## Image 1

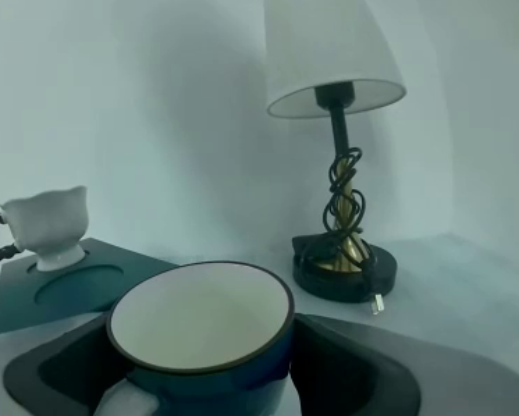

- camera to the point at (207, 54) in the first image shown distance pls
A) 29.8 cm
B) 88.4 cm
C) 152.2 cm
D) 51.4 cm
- A
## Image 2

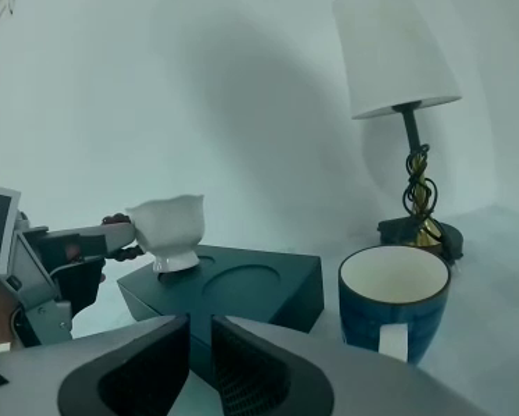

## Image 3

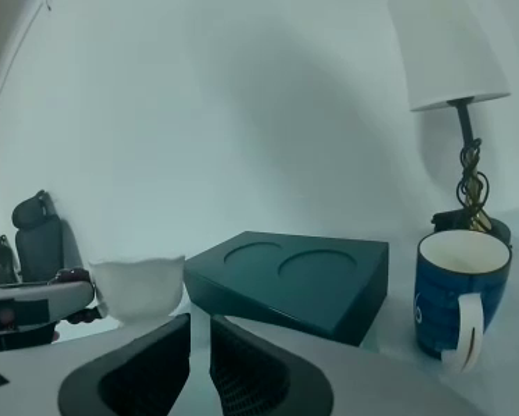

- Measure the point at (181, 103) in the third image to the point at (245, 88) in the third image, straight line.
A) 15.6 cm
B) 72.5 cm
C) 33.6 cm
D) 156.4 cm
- A
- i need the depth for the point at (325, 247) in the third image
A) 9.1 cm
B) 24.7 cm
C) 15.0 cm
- B
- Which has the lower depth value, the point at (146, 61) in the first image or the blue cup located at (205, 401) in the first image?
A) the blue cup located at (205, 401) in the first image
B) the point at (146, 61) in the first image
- A
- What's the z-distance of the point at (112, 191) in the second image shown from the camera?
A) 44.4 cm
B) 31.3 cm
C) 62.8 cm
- A
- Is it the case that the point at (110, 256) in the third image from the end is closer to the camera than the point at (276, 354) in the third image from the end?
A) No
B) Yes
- A
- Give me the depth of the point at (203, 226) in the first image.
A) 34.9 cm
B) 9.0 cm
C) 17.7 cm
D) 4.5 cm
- A
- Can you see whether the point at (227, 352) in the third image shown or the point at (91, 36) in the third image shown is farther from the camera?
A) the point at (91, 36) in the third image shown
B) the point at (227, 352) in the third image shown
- A
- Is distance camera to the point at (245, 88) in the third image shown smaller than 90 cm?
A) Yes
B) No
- A
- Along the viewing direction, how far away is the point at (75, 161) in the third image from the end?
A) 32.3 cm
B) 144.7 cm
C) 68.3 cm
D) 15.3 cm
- A
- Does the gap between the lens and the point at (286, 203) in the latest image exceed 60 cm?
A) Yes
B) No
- B
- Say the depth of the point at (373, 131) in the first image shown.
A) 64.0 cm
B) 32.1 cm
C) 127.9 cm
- B
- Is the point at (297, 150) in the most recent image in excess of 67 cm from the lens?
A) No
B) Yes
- A
